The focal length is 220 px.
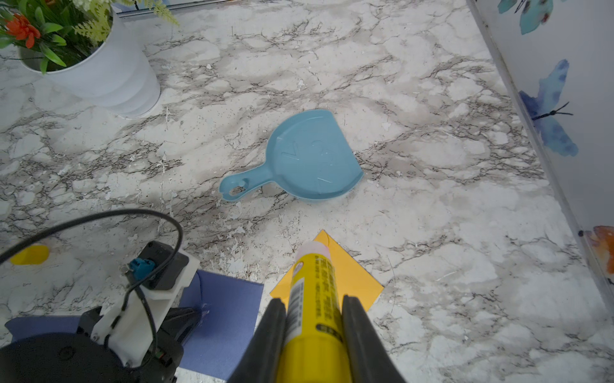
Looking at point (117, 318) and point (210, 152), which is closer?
point (117, 318)

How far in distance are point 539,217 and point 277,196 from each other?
37.7 centimetres

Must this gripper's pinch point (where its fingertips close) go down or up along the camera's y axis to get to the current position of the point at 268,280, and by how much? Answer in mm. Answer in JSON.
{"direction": "down", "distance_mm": 65}

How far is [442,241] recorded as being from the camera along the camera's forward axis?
30.1 cm

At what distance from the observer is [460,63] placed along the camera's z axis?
383 mm

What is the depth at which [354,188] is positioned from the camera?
0.33m

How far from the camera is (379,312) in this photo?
0.28 m

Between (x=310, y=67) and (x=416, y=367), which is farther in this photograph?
(x=310, y=67)

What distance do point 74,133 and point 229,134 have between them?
0.918 feet

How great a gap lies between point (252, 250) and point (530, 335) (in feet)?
1.21

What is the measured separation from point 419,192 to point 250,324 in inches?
11.53

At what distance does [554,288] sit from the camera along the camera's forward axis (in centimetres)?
27.9

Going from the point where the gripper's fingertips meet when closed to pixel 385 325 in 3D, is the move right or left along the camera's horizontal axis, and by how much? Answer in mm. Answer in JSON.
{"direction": "right", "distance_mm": 98}

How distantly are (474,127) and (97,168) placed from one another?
62.3 centimetres

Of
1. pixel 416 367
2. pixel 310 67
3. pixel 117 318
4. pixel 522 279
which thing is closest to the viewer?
pixel 117 318

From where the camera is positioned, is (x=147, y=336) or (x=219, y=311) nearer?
(x=147, y=336)

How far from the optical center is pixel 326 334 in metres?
0.07

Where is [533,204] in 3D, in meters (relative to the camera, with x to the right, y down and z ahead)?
(0.325, 0.020, 0.309)

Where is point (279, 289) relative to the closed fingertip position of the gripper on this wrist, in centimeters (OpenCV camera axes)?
(-4.0, 7.6, 19.7)

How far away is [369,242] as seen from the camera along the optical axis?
30.5 cm

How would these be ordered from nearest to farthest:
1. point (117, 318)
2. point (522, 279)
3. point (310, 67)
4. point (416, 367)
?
point (117, 318), point (416, 367), point (522, 279), point (310, 67)

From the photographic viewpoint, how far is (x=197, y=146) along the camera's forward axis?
36.1cm

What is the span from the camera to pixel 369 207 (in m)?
0.32

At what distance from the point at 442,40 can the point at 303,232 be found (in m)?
0.42

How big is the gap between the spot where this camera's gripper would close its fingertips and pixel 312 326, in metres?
0.03

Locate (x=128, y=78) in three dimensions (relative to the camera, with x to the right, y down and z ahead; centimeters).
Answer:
(-26.9, -15.5, 32.0)

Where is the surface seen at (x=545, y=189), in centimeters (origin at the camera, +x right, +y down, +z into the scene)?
(34.7, -0.1, 31.4)
